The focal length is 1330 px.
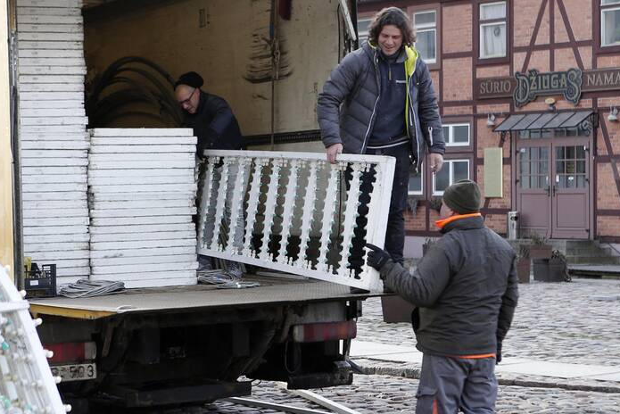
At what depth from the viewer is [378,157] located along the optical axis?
7.45 meters

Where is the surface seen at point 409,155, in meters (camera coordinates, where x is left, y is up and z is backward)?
(-0.62, 0.32, -8.26)

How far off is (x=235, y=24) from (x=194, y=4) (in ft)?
1.79

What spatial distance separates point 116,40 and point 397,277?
5531 millimetres

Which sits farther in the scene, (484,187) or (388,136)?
(484,187)

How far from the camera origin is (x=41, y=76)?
25.8 ft

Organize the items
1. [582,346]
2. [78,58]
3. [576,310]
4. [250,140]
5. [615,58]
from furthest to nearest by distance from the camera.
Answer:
[615,58] > [576,310] > [582,346] > [250,140] > [78,58]

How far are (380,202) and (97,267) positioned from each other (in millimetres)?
1823

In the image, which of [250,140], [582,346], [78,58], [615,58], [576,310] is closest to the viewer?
[78,58]

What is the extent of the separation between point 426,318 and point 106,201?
2511 millimetres

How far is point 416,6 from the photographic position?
33.4m

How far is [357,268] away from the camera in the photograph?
7.58 meters

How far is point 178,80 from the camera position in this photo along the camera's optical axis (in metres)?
9.79

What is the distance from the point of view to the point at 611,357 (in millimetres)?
12518

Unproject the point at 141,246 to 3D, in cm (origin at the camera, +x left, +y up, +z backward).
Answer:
(104, -25, -820)

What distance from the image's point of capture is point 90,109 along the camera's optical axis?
11387 millimetres

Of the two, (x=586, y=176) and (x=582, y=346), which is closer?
(x=582, y=346)

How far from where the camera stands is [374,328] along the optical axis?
50.8 ft

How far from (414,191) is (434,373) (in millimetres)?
27806

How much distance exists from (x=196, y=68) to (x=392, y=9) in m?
2.70

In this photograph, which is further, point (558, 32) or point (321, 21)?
point (558, 32)

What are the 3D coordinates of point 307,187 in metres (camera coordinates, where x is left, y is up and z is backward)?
(0.02, 0.12, -8.18)

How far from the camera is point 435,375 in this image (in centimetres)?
631
